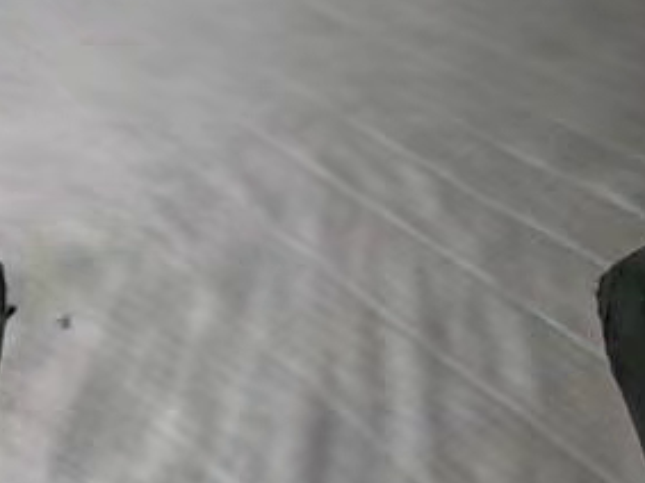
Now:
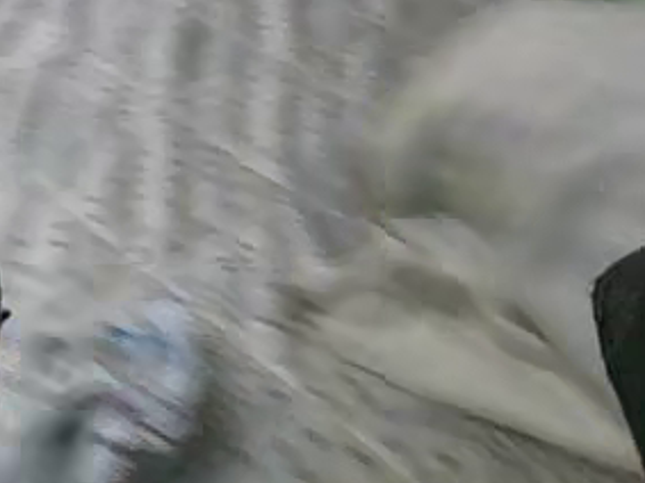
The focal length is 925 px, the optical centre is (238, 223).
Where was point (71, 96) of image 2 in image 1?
out of view
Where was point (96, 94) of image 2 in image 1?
out of view
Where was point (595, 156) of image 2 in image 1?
out of view
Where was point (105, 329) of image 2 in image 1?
out of view
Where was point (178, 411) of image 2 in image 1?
out of view
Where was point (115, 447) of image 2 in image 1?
out of view
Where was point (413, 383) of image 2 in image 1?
out of view
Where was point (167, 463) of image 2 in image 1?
out of view
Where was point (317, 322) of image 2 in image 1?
out of view
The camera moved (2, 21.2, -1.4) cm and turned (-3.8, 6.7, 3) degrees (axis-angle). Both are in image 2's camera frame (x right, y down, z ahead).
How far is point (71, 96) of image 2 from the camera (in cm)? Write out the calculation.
In image 1: out of view, so can't triangulate
Depth by eye ≈ 53.4 cm
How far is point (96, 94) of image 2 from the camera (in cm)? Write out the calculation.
In image 1: out of view, so can't triangulate
Depth by eye ≈ 53.8 cm
